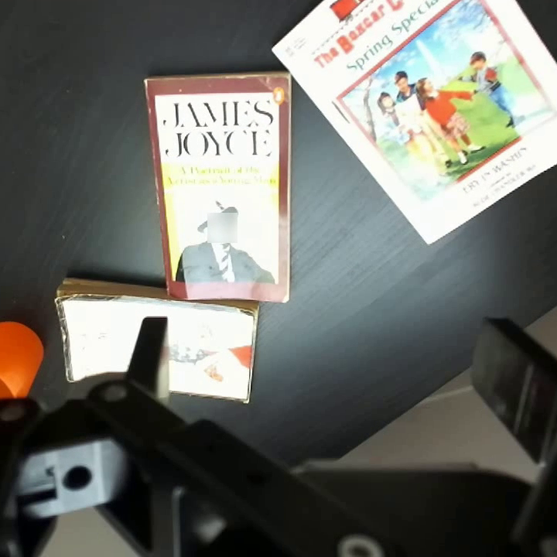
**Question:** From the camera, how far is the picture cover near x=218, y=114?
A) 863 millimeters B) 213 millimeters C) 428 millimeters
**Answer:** C

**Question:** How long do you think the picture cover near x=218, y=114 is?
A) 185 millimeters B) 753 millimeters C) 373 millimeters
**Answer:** A

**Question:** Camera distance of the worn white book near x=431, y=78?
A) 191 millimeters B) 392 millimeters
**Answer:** B

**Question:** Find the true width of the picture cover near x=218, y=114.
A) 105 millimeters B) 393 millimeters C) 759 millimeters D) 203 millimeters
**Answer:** A

